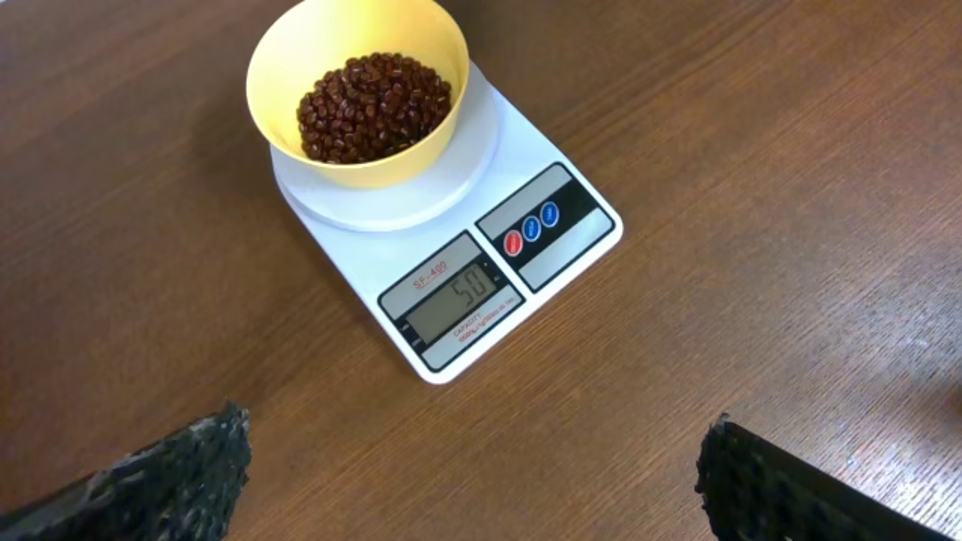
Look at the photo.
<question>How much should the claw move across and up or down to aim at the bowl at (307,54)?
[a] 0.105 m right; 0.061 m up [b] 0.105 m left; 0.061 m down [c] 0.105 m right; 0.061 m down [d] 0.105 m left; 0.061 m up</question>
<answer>[d] 0.105 m left; 0.061 m up</answer>
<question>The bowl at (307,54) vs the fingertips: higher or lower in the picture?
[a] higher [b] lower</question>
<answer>[a] higher</answer>
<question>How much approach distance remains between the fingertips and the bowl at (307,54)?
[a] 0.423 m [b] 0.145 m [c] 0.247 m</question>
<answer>[c] 0.247 m</answer>
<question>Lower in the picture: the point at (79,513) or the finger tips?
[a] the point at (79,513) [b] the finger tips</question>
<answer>[a] the point at (79,513)</answer>
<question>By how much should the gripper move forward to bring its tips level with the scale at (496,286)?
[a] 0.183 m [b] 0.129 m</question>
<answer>[a] 0.183 m</answer>
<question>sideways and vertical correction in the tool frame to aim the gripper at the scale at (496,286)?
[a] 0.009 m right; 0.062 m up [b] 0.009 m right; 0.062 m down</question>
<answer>[b] 0.009 m right; 0.062 m down</answer>
